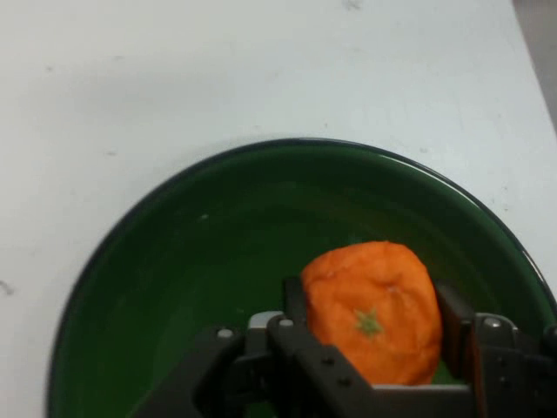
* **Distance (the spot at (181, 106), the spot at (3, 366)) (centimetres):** 15.9
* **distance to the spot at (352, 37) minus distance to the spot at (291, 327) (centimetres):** 16.4
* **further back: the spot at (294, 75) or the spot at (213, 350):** spot at (294, 75)
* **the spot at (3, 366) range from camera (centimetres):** 25.9
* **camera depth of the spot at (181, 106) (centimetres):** 29.2
